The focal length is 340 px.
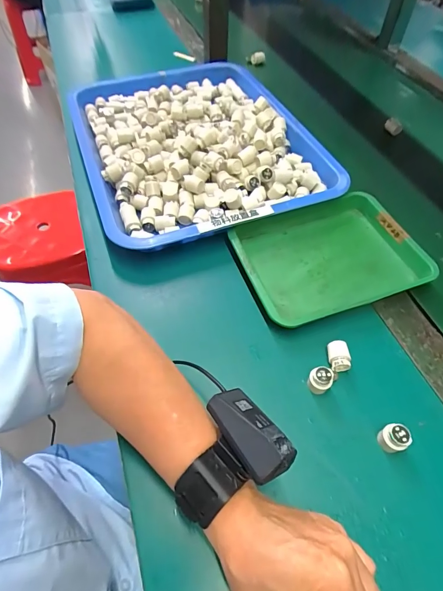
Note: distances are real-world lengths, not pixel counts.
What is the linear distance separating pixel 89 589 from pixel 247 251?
1.188 feet

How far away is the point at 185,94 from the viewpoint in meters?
0.629

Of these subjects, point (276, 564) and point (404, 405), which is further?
point (404, 405)

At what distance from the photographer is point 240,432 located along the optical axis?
24.3 centimetres

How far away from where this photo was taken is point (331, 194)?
1.489ft

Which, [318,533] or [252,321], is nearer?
[318,533]

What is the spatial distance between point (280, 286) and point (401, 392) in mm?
168

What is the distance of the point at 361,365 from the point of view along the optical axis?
0.352 m

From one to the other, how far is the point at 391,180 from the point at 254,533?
746 millimetres

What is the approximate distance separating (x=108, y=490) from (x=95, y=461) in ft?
0.140

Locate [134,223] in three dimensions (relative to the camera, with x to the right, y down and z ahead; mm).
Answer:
(-113, -93, 441)

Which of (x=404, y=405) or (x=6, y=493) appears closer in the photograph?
(x=6, y=493)

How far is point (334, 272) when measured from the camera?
0.420 meters

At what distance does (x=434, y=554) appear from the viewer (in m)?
0.269

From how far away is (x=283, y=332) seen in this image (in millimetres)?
376

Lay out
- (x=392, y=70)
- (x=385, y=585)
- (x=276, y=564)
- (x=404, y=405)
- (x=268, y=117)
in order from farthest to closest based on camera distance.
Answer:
(x=392, y=70)
(x=268, y=117)
(x=404, y=405)
(x=385, y=585)
(x=276, y=564)

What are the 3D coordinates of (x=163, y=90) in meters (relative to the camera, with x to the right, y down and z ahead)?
(-0.106, -0.369, 0.613)

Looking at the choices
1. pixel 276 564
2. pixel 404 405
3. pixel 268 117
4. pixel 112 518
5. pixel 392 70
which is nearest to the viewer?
pixel 276 564

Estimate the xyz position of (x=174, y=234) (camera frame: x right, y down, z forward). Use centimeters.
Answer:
(-5.5, -7.2, 40.1)

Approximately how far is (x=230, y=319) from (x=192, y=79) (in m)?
0.556

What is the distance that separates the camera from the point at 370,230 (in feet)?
1.538

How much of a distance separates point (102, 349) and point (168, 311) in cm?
12.6

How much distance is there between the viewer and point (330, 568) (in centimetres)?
19.4
